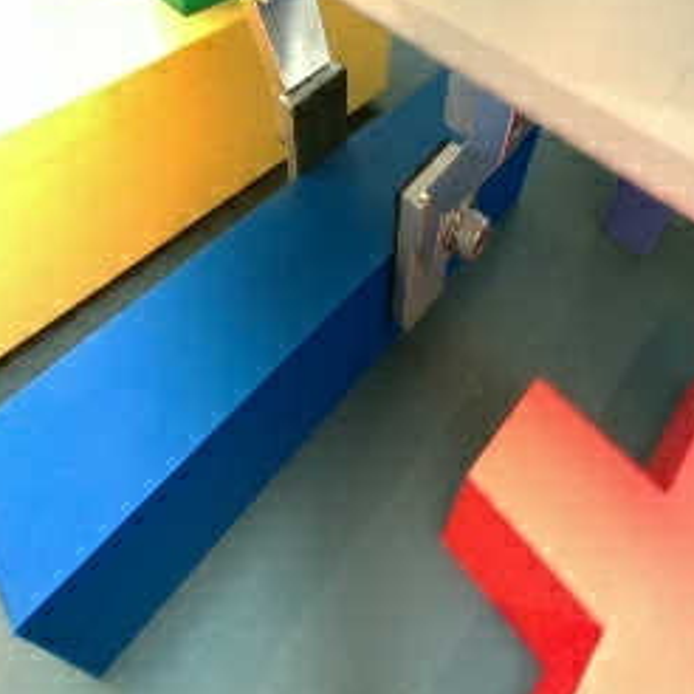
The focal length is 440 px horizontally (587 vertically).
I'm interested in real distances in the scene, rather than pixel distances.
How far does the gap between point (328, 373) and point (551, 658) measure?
0.266 feet

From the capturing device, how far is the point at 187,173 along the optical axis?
0.162 meters

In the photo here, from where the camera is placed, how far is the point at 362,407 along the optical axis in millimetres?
141

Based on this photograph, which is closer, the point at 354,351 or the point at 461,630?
the point at 461,630

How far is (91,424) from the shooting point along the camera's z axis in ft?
0.337

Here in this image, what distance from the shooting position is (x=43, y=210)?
130 mm

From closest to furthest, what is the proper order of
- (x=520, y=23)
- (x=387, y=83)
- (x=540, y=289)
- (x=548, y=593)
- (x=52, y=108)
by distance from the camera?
(x=520, y=23) < (x=548, y=593) < (x=52, y=108) < (x=540, y=289) < (x=387, y=83)

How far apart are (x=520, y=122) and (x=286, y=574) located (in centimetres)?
10.4

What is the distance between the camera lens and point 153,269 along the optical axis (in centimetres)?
16.5

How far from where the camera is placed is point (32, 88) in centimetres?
12.5

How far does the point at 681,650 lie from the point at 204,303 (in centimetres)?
12.1

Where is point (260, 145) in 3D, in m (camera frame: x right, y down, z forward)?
(-0.036, -0.063, 0.182)

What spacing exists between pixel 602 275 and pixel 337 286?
115mm

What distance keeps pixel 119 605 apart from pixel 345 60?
0.178 m

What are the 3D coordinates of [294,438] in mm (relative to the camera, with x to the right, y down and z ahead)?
(-16, 21, 135)

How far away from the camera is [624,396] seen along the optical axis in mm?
148

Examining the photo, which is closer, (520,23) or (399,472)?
(520,23)

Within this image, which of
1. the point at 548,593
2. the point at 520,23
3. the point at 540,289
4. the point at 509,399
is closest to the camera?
the point at 520,23

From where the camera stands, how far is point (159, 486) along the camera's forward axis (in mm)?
97

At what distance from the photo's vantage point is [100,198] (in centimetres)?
14.2

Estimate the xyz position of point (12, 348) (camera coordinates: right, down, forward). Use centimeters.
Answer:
(-11.0, 0.0, 14.2)

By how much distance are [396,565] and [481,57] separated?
9.3 cm
